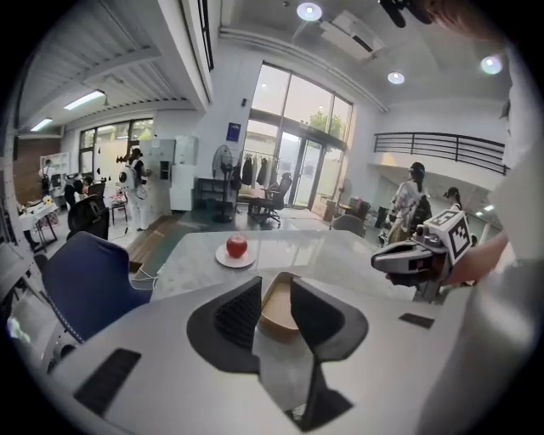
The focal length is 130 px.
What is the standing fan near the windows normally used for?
It is normally used to circulate air and cool the people in a room.
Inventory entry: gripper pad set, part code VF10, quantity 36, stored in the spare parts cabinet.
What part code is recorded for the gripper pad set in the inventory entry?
Part code VF10
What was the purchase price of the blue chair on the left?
The photo does not show the purchase price of the blue chair, so it cannot be determined.
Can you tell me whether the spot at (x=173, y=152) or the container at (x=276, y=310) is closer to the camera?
The container at (x=276, y=310)
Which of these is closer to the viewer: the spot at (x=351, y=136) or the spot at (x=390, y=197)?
The spot at (x=351, y=136)
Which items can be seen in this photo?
The photo shows a red fruit on a white plate, a brown tray, a table, chairs, a standing fan, a black gripper and several people in a large room.
